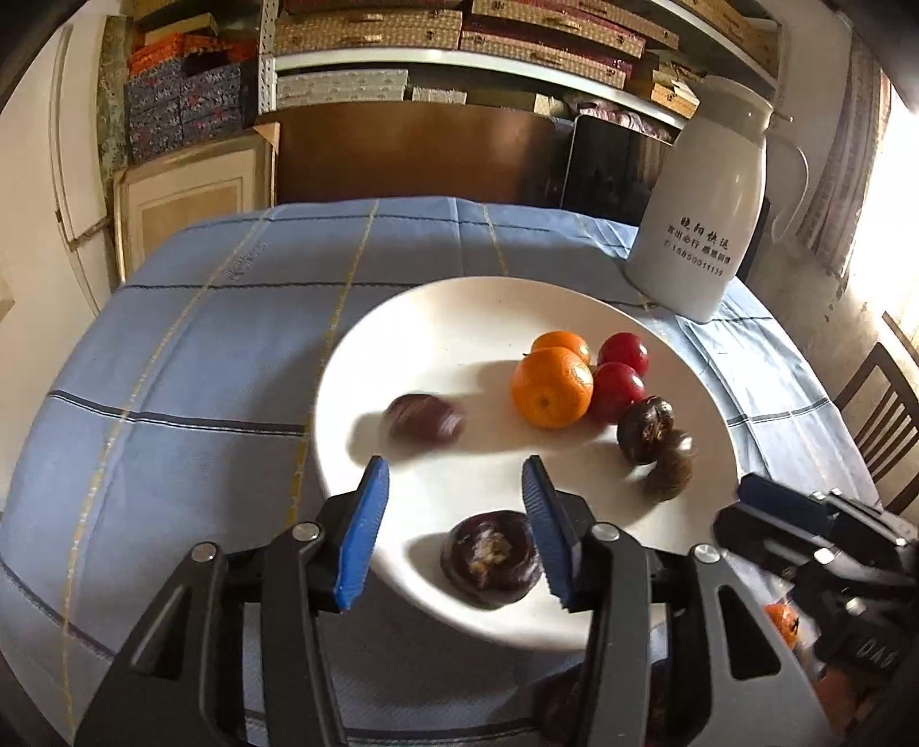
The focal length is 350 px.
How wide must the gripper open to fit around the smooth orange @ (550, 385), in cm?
4.7 centimeters.
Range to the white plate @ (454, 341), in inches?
9.9 inches.
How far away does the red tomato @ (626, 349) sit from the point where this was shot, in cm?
22.0 centimeters.
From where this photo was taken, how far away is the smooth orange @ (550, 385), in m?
0.183 meters.
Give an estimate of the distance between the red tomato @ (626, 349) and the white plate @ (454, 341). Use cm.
12.1 centimeters.
